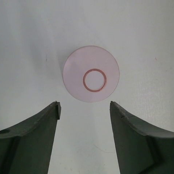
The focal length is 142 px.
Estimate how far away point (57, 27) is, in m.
0.271
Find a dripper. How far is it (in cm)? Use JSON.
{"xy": [91, 78], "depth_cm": 28.7}
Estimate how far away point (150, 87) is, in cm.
29.3
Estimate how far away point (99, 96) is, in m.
0.294
